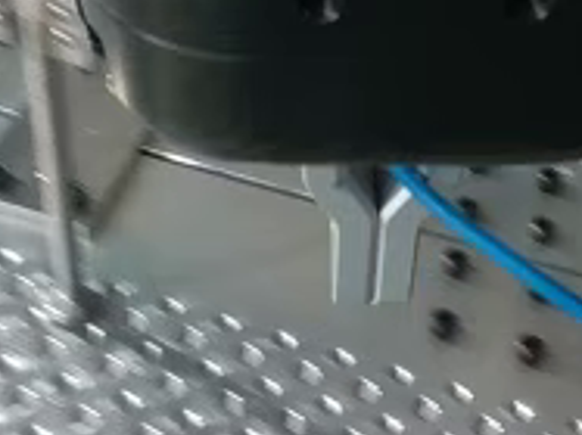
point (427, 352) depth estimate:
32 centimeters
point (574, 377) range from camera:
32 centimeters
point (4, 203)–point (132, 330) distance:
7 centimeters
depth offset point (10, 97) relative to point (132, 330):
7 centimeters
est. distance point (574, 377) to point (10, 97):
24 centimeters
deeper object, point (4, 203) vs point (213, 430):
point (4, 203)
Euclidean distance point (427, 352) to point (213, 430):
8 centimeters
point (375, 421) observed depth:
30 centimeters
